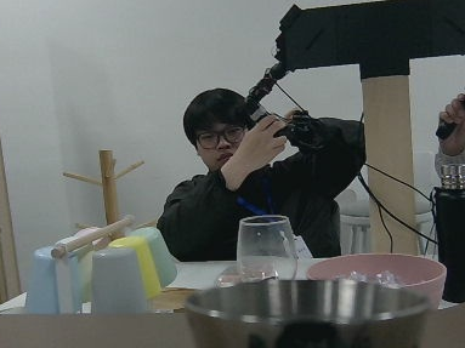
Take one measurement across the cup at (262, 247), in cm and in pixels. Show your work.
True size ≈ 7.1 cm
Endpoints: (236, 248), (293, 246)
Size in the image = √((293 − 236)² + (248 − 246)²) = 57 px
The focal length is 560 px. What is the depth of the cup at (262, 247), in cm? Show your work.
Distance = focal length × true size ÷ size in the image = 560 × 7.1 ÷ 57 = 69.8 cm
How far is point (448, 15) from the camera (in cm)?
111.0
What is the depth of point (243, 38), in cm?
247.1
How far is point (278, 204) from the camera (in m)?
1.568
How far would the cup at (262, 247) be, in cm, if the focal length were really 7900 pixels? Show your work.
Distance = focal length × true size ÷ size in the image = 7900 × 7.1 ÷ 57 = 984.0 cm
